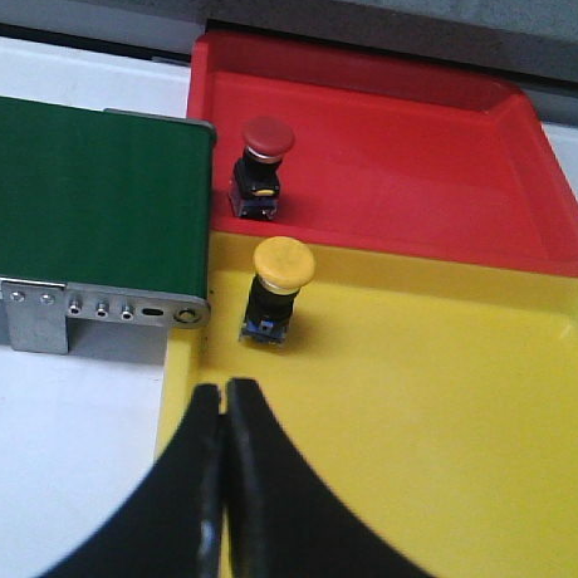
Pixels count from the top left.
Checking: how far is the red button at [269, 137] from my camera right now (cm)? about 43.0 cm
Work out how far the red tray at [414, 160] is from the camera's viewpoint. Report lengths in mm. about 562 mm
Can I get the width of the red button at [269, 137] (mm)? about 36 mm
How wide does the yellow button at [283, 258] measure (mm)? about 36 mm
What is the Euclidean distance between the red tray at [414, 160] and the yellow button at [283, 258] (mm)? about 257 mm
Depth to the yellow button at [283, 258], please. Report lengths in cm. about 36.4 cm
